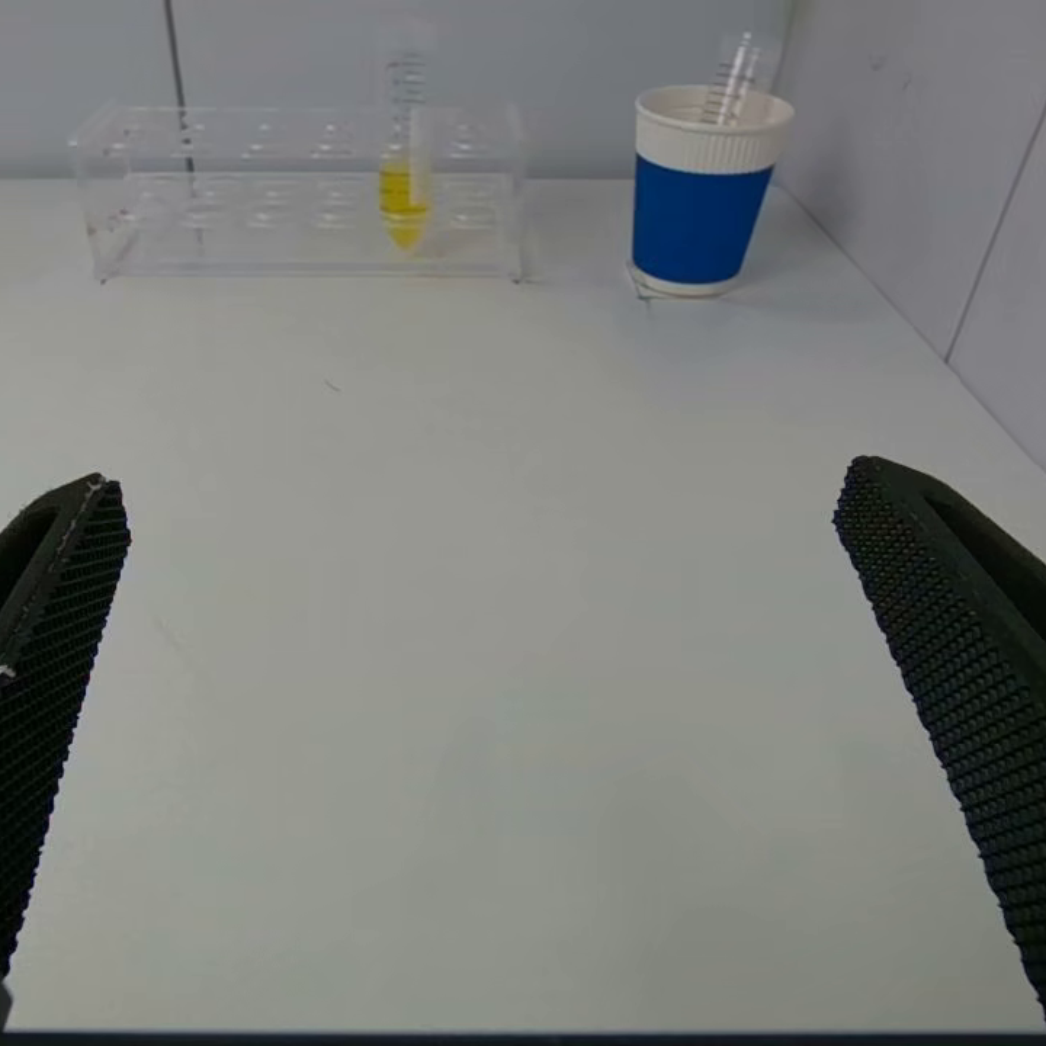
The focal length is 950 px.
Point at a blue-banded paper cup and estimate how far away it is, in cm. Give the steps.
Location: (702, 161)
Edge pixels: (709, 293), (714, 125)
Size in the image = √((714 - 709)² + (293 - 125)²) = 168 px
True size ≈ 8.7 cm
Distance from the camera = focal length · true size / size in the image = 950 · 8.7 / 168 = 49.2 cm
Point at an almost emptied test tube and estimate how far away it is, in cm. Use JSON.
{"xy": [406, 186], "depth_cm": 50.0}
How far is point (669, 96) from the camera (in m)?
0.491
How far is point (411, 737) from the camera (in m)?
0.275
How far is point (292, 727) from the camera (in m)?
0.278
